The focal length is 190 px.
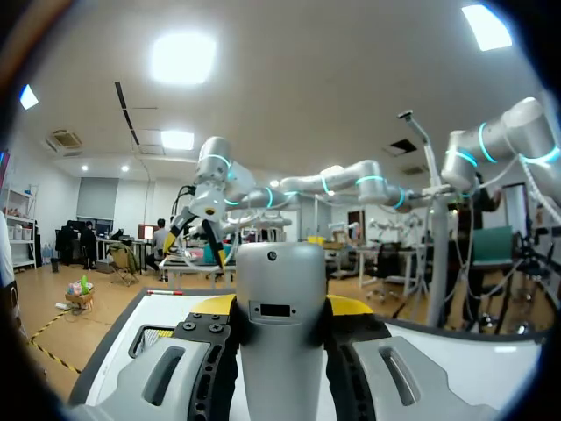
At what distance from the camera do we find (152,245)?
3222 millimetres

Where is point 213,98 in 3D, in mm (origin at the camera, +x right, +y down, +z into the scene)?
(-899, -1486, 1859)

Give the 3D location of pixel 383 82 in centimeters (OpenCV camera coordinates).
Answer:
(107.3, -147.7, 141.3)

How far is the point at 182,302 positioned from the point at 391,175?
508.8 centimetres

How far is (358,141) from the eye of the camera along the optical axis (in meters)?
2.863

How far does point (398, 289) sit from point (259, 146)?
359.6cm

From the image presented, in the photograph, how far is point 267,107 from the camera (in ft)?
7.003

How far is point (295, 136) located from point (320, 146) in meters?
0.553

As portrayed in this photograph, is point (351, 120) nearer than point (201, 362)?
No

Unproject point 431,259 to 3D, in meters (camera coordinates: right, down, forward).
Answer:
(3.302, 0.947, 3.153)

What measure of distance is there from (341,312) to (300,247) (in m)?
0.040

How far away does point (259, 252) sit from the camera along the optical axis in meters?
0.085

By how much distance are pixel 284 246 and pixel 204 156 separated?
19.53 inches

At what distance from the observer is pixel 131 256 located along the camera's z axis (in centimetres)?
241.2

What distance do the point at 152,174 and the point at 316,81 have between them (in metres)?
4.318

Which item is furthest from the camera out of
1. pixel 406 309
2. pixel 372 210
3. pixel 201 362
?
pixel 372 210

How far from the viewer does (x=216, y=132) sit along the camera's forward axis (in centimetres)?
267.6

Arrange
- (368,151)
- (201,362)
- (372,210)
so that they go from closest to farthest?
(201,362)
(368,151)
(372,210)

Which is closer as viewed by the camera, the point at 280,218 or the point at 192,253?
the point at 192,253

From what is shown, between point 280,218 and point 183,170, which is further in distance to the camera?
point 183,170

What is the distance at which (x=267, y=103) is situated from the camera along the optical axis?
2057 millimetres

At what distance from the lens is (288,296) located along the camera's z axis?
0.262ft

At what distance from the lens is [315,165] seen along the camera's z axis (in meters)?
4.055
